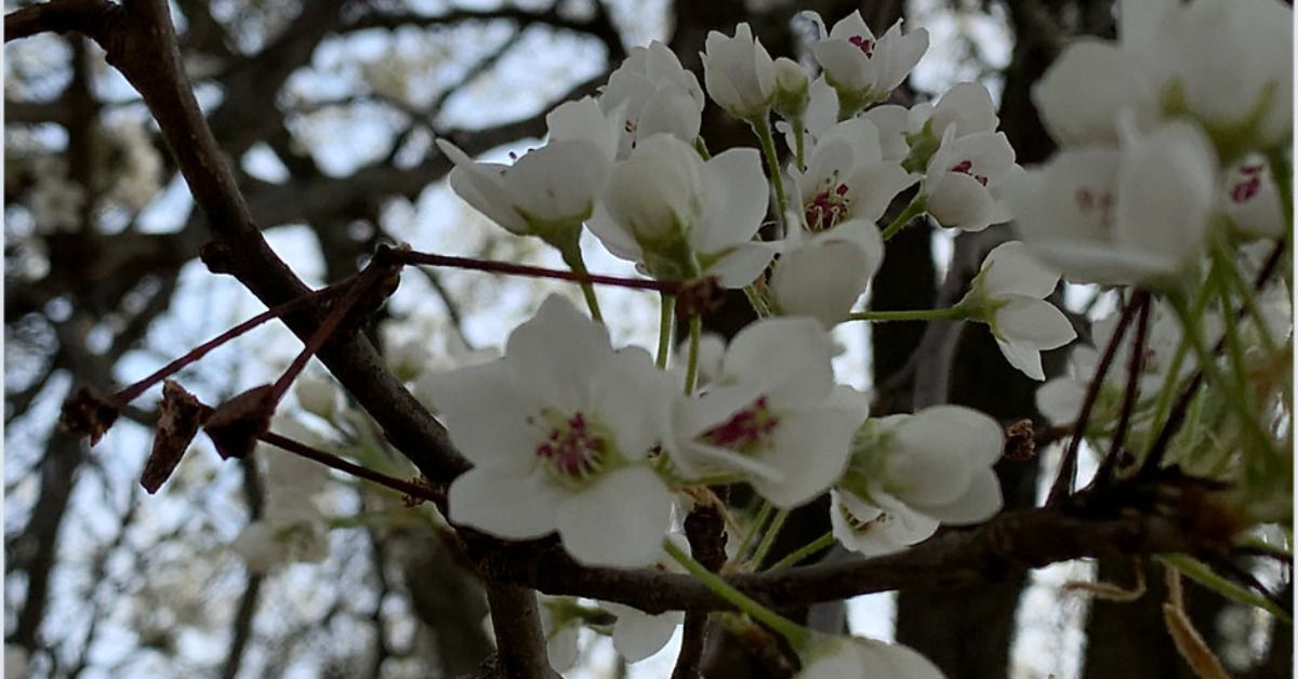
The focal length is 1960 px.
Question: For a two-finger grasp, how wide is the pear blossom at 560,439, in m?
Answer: I'd say 0.023 metres.

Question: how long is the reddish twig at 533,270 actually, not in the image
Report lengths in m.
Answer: Looks like 0.027 metres.

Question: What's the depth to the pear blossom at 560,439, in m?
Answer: Estimated at 0.181 metres.

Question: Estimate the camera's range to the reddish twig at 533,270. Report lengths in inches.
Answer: About 6.9 inches.

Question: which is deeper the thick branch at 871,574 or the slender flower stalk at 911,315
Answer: The slender flower stalk, it's more distant.

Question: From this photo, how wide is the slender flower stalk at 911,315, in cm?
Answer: 0.1 centimetres wide.

